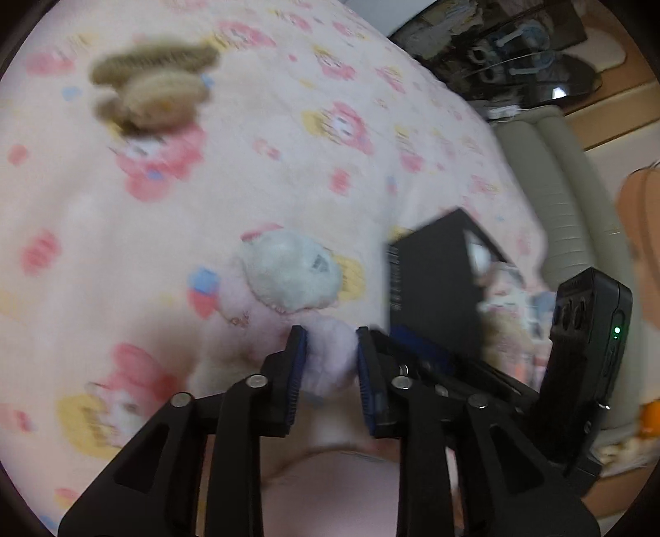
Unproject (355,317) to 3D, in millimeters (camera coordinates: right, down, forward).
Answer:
(25, 44, 226)

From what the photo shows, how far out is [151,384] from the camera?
11.5 cm

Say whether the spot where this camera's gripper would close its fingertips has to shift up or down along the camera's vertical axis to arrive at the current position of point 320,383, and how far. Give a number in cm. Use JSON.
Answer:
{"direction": "down", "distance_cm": 2.1}

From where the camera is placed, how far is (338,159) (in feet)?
0.852

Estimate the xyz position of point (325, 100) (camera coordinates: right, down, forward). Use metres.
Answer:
(-0.003, -0.217, 0.276)

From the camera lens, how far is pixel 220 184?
0.586 ft

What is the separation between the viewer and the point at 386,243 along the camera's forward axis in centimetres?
28.6

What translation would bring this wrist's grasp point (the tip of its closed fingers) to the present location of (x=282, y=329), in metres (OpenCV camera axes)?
(-0.033, 0.009, 0.051)

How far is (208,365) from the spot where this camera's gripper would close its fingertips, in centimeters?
8.2

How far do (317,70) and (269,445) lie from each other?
439 mm

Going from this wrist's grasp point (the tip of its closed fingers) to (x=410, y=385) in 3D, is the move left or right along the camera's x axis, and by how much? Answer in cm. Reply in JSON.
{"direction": "right", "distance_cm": 2.8}

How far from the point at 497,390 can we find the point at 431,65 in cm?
201.0

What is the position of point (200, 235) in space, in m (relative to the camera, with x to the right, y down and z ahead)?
(-0.089, -0.023, 0.161)

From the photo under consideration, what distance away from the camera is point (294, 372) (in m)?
0.089

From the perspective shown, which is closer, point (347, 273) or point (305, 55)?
point (347, 273)

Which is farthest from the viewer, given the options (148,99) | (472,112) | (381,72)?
(472,112)

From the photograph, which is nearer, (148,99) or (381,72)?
(148,99)

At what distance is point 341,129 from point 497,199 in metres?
0.476

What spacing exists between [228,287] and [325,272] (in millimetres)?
85

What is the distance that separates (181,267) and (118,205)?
0.218ft

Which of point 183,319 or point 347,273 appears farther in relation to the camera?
point 347,273

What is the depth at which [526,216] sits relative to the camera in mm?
556

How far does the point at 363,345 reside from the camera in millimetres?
109

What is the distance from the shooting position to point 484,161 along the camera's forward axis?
1.998 ft

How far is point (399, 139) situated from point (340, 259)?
26.6 centimetres

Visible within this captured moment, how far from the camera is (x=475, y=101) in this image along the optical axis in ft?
4.638

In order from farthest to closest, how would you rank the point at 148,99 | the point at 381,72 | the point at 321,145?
the point at 381,72 → the point at 321,145 → the point at 148,99
